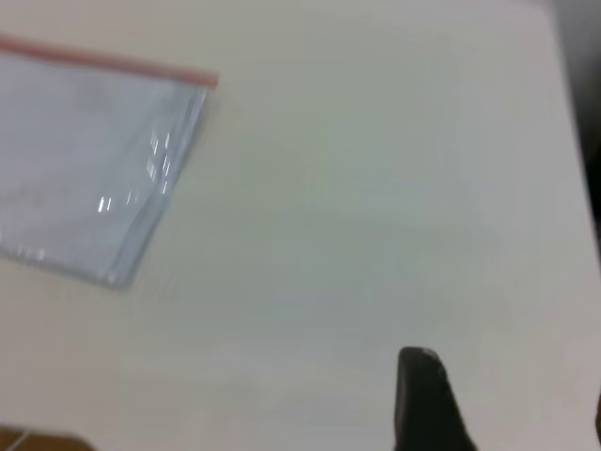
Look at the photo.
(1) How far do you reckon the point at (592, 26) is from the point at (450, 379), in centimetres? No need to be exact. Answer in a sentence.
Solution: Taking depth into account, the point at (592, 26) and the point at (450, 379) are 65cm apart.
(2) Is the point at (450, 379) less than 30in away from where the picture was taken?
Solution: Yes
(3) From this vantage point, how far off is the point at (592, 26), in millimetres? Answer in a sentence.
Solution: The estimated depth of the point at (592, 26) from the camera is 855mm.
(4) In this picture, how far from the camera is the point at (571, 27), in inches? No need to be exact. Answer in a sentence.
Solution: Relative to the camera, the point at (571, 27) sits at a depth of 33in.
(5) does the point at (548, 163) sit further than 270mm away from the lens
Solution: Yes
